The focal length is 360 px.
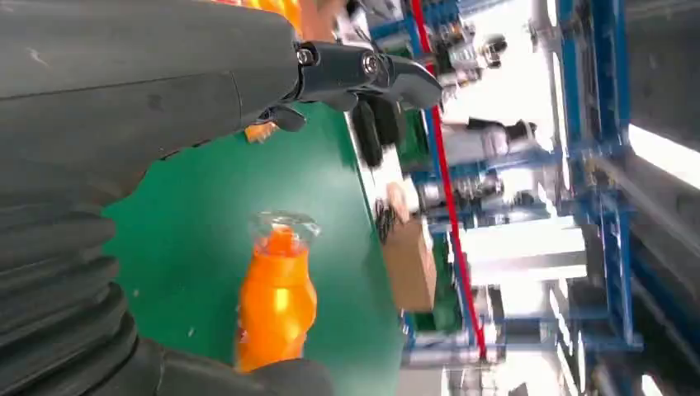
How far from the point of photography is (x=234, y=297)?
407mm

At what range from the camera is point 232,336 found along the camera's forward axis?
0.391 metres

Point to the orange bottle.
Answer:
(276, 301)

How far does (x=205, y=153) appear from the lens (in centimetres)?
41.0

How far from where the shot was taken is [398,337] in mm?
971

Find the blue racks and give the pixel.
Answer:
(594, 124)

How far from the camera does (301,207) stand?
0.602m
